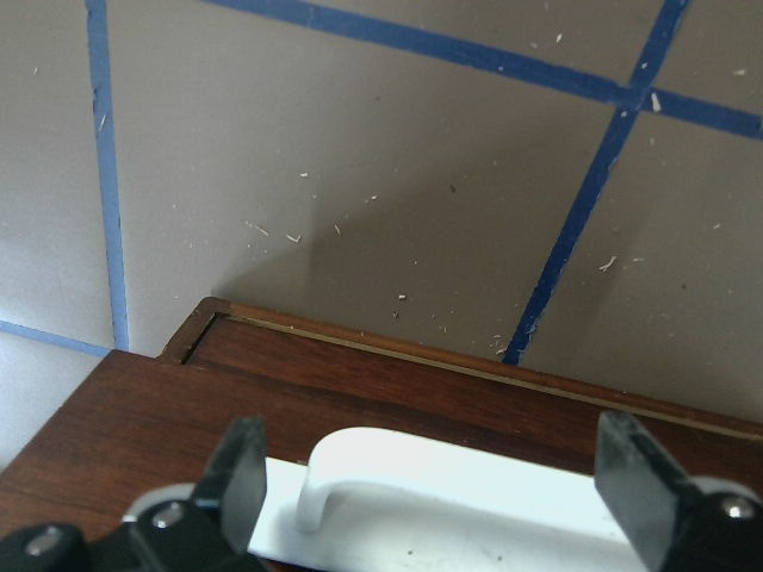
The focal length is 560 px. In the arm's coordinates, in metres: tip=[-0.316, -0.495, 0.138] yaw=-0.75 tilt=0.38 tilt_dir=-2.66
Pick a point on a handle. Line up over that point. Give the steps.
Handle: pixel (405, 471)
Spot straight below the gripper: (455, 213)
Offset right in the image ≈ -0.007 m
Offset up in the image ≈ -0.020 m
Image right, in the arm's axes = (cos(yaw), sin(yaw)) = (cos(-0.75), sin(-0.75)) = (0.732, -0.682)
Image up, in the arm's axes = (-sin(yaw), cos(yaw)) = (0.682, 0.732)
Move = offset right × image right + offset up × image up = -0.007 × (0.732, -0.682) + (-0.020) × (0.682, 0.732) = (-0.019, -0.010) m
Goal = tip + move = (-0.316, -0.495) + (-0.019, -0.010) = (-0.335, -0.505) m
Length of the move = √((-0.019)² + (-0.010)²) = 0.021 m
Lined up before the move (within 0.02 m)? 0.021 ≥ 0.02, so no
